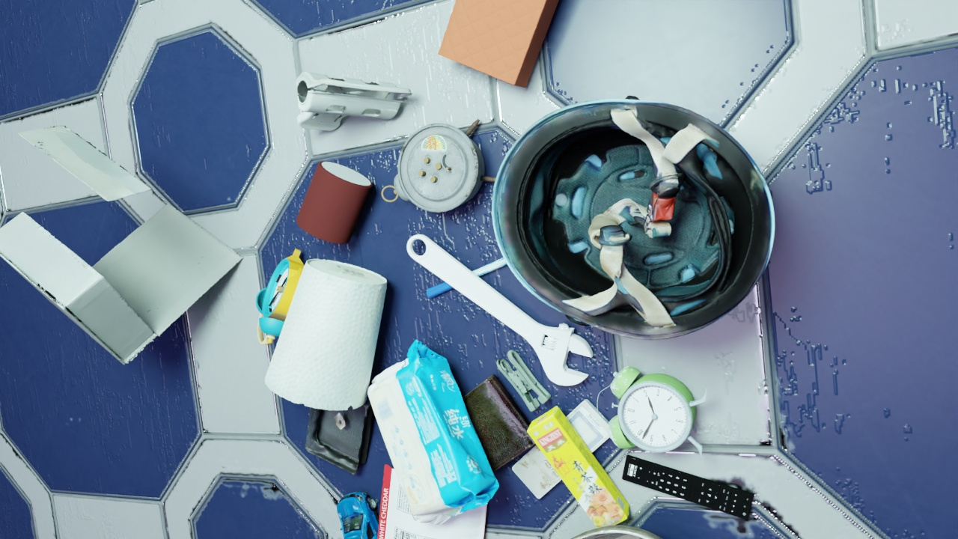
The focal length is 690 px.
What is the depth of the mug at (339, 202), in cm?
89.4
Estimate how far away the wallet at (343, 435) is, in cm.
94.2
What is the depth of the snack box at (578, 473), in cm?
79.9
